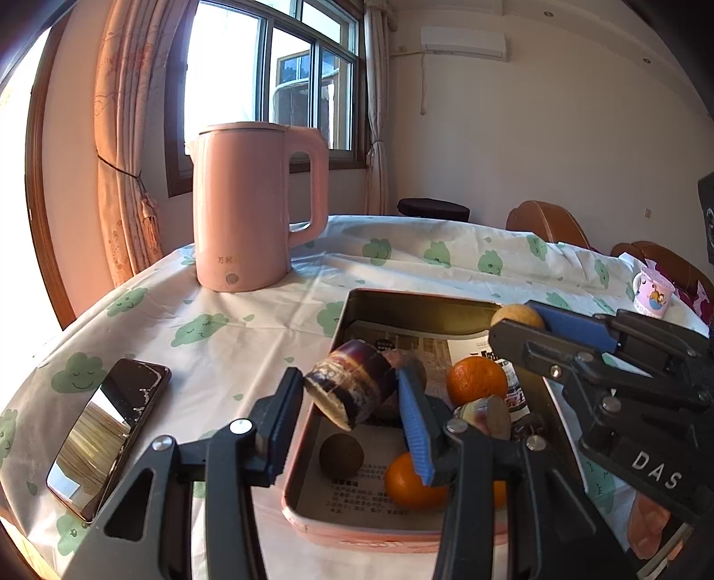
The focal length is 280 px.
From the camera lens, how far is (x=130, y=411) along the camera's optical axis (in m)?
0.15

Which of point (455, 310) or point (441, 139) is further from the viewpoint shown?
point (441, 139)

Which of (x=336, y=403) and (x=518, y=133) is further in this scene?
(x=518, y=133)

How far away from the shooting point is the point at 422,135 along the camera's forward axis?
212.0 cm

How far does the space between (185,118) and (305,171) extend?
83.8 centimetres

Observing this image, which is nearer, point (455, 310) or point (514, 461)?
point (514, 461)

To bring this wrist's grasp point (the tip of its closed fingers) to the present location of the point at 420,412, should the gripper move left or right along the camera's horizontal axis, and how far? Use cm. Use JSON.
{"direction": "right", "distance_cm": 2.4}

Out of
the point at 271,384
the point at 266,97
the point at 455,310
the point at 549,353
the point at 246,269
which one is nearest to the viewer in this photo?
the point at 549,353

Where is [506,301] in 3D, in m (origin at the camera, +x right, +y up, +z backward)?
(0.212, 0.005, -0.326)

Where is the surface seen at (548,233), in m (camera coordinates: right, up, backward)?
(1.030, 0.373, -1.098)

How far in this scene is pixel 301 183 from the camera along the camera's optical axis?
151.0 cm

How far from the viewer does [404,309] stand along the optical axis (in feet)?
0.83

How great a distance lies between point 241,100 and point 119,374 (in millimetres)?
1423

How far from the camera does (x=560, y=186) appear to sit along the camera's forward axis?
5.724 feet

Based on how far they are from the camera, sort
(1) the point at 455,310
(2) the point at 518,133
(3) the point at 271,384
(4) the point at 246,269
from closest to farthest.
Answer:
1. (3) the point at 271,384
2. (1) the point at 455,310
3. (4) the point at 246,269
4. (2) the point at 518,133

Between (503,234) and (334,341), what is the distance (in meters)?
0.41

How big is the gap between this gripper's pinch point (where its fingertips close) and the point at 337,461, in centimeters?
5.0

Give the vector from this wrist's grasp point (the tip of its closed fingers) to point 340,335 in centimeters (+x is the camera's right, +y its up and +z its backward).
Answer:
(-0.7, 1.2, -8.0)

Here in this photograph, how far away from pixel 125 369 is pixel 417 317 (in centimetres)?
28.5

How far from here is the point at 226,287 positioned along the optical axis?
0.33 meters

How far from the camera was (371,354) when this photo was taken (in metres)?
0.12

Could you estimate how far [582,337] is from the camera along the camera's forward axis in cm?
9.7

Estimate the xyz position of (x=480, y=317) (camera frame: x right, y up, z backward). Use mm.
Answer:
(127, -12, -241)

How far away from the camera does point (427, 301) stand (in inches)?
9.57

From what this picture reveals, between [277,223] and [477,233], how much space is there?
328mm

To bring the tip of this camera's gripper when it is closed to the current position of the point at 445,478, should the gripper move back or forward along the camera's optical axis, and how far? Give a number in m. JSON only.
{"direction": "back", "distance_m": 0.067}

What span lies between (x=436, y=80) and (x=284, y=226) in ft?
8.50
